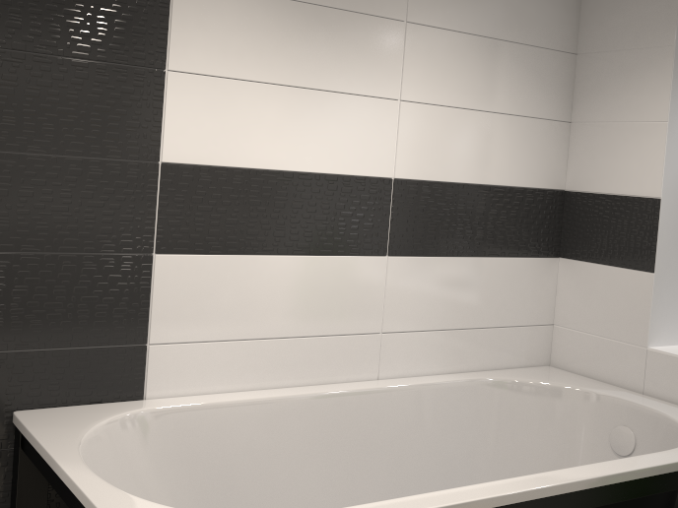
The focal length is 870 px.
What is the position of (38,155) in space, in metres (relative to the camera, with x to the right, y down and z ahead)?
(-0.84, -0.28, 2.41)

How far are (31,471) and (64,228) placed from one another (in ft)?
2.24

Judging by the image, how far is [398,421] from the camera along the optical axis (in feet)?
10.3

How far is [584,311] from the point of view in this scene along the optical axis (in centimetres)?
356

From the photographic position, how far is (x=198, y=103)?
2665 mm

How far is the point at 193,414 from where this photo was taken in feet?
8.83

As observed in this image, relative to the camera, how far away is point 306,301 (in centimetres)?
299

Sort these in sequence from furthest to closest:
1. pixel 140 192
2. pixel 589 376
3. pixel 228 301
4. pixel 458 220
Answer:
pixel 589 376
pixel 458 220
pixel 228 301
pixel 140 192

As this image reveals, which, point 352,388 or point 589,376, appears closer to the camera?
point 352,388

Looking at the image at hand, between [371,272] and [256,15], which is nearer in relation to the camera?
[256,15]

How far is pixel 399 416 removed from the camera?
10.3ft

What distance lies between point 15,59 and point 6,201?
1.29 ft

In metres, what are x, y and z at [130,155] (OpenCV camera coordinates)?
(-0.62, -0.29, 2.56)

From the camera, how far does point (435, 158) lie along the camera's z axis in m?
3.23

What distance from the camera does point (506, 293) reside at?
352cm

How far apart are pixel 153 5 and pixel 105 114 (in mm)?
360

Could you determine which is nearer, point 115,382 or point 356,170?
point 115,382

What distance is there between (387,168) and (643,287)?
3.53ft

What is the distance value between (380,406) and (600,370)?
97cm

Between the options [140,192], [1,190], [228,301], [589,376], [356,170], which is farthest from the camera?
[589,376]

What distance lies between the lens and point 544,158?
140 inches

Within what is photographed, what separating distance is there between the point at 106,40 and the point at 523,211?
181 cm

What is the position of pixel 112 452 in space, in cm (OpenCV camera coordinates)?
(-63, 55, 245)
